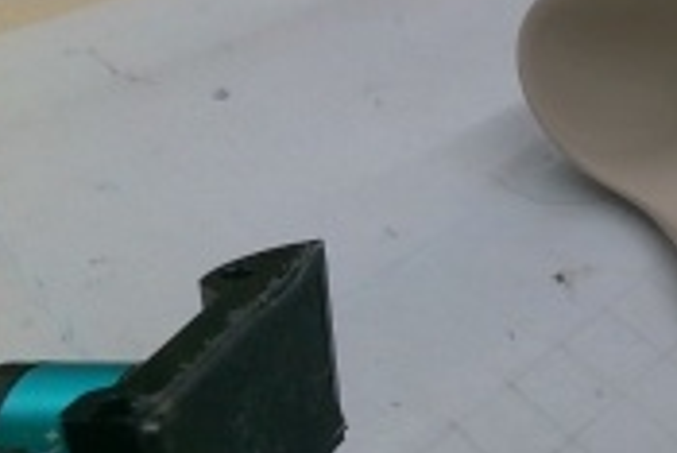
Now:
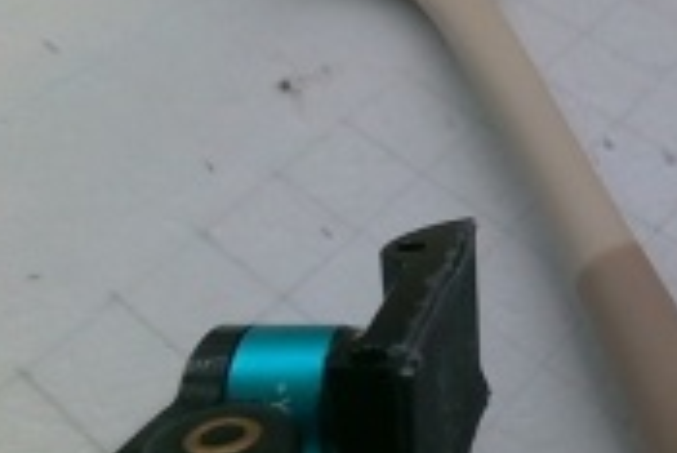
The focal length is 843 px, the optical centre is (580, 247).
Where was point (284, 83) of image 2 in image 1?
[559, 275]
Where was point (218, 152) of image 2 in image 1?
[516, 324]
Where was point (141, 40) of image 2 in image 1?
[454, 233]
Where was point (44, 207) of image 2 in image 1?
[398, 353]
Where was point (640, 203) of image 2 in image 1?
out of view
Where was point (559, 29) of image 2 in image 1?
out of view
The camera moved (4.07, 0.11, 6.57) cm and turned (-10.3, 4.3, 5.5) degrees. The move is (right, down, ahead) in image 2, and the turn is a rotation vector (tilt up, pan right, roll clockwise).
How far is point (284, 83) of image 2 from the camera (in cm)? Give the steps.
In image 1: (559, 275)
Lens distortion: small
Corrected for the turn = (559, 275) rotated by (10.3, -4.3, -5.5) degrees = (490, 127)
Parallax in x = 490 − 284 = 206 px
Pixels from centre = 490 − 580 = -90 px
Depth = (focal length × move right − pixels from centre × move ahead) / parallax = (843 × 4.07 − (-90) × 6.57) / 206 = (3431.01 − (-591.3)) / 206 = 4022.31 / 206 = 19.5 cm
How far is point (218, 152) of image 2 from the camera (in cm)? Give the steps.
In image 1: (516, 324)
Lens distortion: small
Corrected for the turn = (516, 324) rotated by (10.3, -4.3, -5.5) degrees = (452, 181)
Parallax in x = 452 − 218 = 234 px
Pixels from centre = 452 − 580 = -128 px
Depth = (focal length × move right − pixels from centre × move ahead) / parallax = (843 × 4.07 − (-128) × 6.57) / 234 = (3431.01 − (-840.96)) / 234 = 4271.97 / 234 = 18.3 cm
